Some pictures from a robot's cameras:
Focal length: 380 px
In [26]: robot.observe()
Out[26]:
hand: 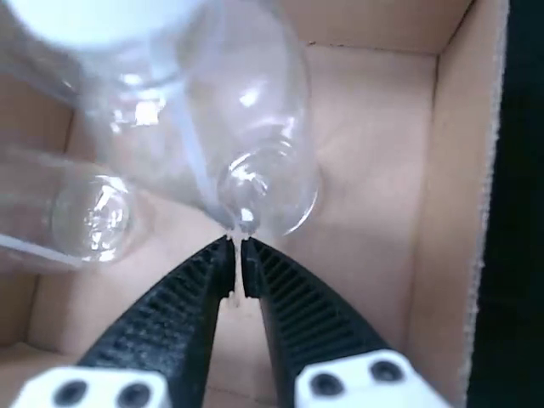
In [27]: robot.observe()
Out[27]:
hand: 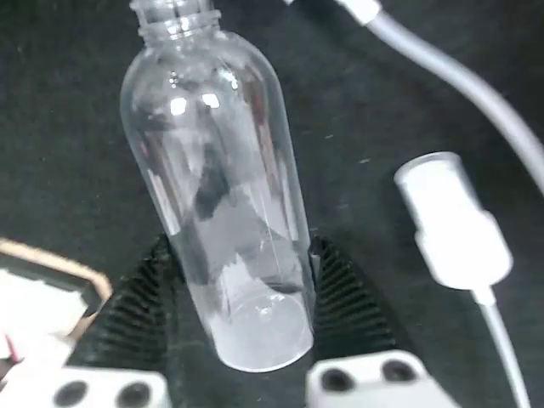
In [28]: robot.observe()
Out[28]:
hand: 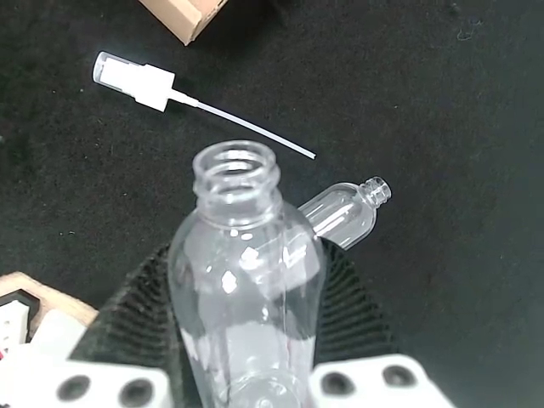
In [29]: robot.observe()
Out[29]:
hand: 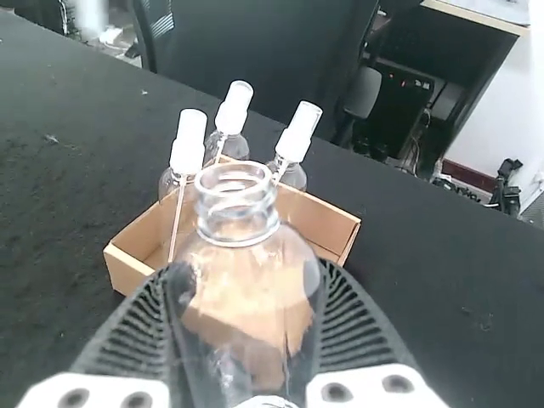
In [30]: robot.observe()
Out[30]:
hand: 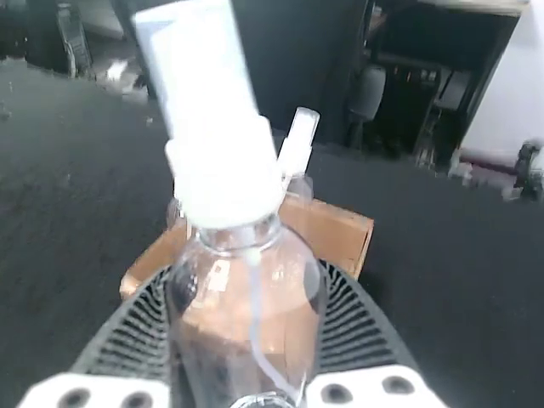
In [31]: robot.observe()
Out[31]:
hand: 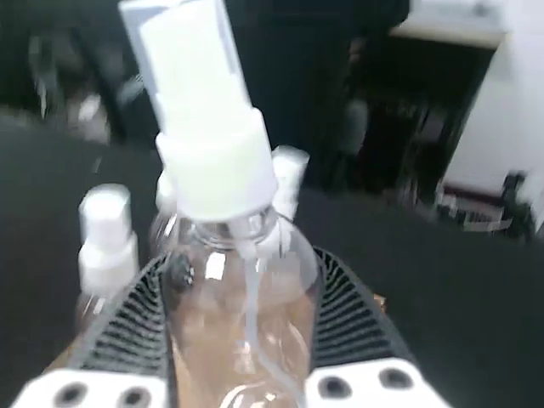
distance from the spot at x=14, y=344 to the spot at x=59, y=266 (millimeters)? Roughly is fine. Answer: 73
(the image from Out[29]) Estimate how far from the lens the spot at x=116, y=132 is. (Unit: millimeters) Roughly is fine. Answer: 430
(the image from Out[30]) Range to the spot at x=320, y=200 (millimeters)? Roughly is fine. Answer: 411
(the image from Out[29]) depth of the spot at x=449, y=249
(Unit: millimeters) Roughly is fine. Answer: 387
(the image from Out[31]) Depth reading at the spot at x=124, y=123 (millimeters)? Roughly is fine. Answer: 676
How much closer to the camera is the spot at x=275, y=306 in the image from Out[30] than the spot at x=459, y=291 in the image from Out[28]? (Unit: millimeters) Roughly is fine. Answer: 222
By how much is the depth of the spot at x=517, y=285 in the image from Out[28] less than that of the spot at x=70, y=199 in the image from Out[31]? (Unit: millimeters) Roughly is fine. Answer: 57
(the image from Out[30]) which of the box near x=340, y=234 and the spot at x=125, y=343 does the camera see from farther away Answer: box near x=340, y=234
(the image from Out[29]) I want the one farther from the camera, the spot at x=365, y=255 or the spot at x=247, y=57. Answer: spot at x=247, y=57
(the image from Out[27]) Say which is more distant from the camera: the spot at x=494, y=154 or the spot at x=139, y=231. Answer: spot at x=139, y=231
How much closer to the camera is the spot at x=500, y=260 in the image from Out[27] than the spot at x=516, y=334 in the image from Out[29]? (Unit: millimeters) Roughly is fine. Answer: 202
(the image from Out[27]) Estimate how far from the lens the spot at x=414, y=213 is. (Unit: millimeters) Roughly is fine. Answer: 137
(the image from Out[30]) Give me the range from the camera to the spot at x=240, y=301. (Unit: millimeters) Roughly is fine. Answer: 99
